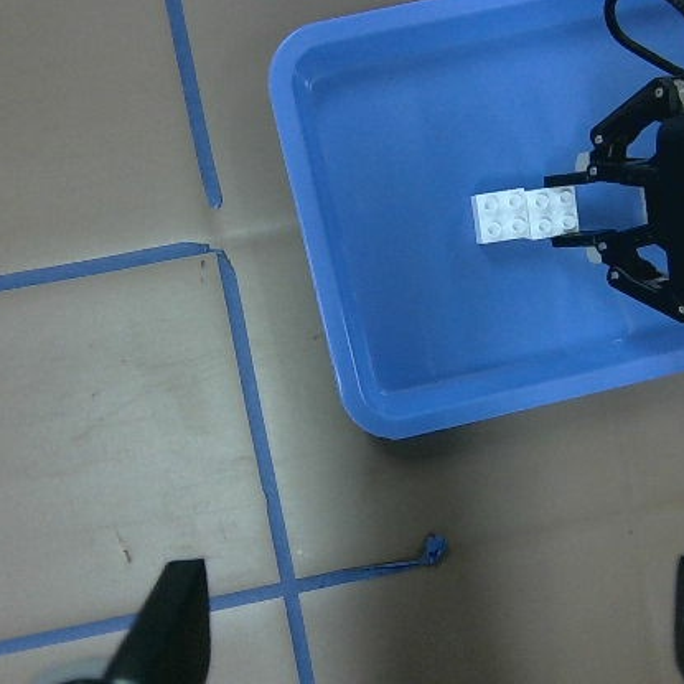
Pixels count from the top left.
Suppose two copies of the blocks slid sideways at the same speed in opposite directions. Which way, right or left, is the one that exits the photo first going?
right
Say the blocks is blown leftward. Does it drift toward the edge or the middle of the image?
the middle
